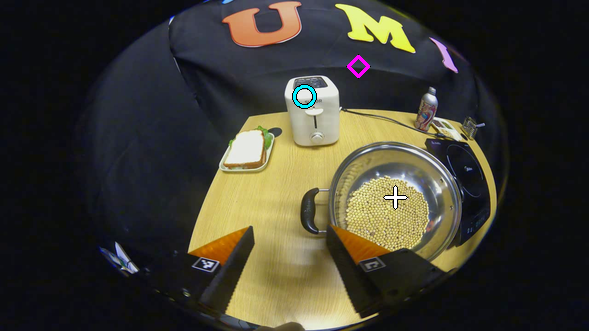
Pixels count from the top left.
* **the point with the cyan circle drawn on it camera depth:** 25.7 centimetres.
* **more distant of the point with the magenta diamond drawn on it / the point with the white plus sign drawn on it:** The point with the magenta diamond drawn on it.
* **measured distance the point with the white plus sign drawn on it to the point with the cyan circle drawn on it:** 29.0 centimetres.
